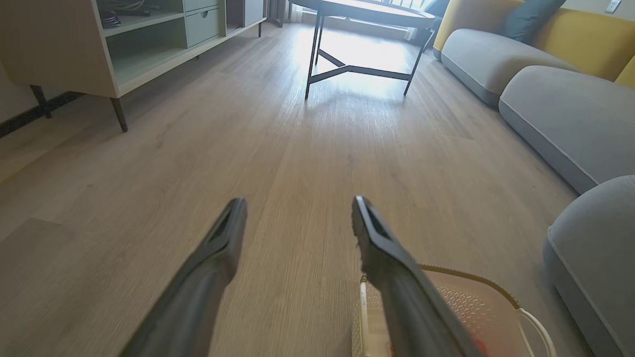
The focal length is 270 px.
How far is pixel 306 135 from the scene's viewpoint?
115.1cm

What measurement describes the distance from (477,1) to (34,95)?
125.37 inches

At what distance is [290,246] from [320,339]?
0.232 meters

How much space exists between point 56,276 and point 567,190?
172.3 cm

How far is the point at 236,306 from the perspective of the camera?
55.8 centimetres

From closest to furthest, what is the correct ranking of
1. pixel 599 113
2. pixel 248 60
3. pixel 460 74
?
pixel 599 113, pixel 248 60, pixel 460 74

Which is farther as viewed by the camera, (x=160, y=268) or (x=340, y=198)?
(x=340, y=198)

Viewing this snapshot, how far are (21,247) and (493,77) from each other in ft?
7.588

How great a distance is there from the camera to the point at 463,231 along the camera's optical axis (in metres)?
0.834

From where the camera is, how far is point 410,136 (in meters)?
1.279

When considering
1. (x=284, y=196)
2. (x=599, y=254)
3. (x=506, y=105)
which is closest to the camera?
(x=599, y=254)

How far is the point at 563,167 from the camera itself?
1134 millimetres

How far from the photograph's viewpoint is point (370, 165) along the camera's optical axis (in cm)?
104.0

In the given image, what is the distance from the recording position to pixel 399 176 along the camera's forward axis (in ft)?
3.332

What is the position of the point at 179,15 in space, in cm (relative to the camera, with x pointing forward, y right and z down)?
(111.8, -61.5, -72.7)

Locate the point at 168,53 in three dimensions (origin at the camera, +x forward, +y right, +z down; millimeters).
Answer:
(1176, -696, -582)

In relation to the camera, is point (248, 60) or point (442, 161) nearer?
point (442, 161)

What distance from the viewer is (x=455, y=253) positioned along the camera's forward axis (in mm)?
760

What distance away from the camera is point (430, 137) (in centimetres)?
129.9

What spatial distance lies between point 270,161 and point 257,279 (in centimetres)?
47.0

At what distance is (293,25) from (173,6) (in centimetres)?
227.2

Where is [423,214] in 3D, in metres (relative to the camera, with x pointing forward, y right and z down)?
(0.865, 0.337, 0.116)

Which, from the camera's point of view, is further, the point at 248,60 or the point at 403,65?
the point at 403,65
